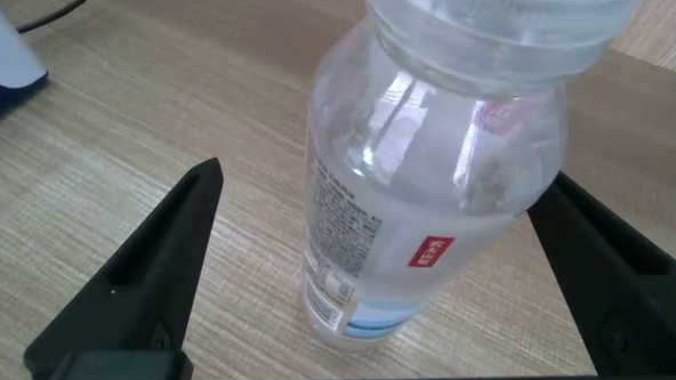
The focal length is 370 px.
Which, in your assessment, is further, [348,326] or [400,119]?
[348,326]

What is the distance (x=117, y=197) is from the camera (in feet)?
0.718

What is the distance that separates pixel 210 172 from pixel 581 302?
10.0 centimetres

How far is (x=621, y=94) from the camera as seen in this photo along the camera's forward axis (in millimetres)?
308

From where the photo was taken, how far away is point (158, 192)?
0.224 m

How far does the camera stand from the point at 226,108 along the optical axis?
26.2 cm

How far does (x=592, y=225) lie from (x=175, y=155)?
22.6cm

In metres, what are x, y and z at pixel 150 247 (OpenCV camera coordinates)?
(-0.042, 0.013, 0.083)

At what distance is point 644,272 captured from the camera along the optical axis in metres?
0.078

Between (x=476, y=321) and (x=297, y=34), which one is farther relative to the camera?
(x=297, y=34)

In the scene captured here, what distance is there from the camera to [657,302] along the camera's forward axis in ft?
0.223

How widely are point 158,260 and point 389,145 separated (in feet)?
0.176

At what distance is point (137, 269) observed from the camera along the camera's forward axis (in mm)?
78

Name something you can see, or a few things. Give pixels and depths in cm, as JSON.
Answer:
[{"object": "bottle", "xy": [431, 211], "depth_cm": 6.8}]

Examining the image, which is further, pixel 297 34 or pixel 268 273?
pixel 297 34

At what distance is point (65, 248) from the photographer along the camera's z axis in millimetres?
200

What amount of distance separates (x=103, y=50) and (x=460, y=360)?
326 mm

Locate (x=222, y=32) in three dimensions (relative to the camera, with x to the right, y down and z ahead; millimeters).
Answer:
(-96, -131, 304)
